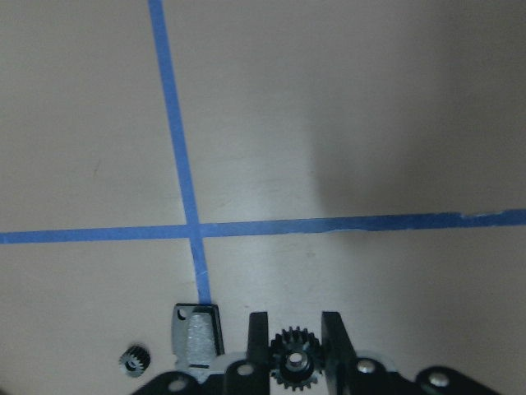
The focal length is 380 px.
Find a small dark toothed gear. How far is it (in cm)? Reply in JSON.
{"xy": [134, 361], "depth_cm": 29.7}
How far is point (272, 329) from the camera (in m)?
0.276
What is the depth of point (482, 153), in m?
0.224
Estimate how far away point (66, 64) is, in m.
0.274
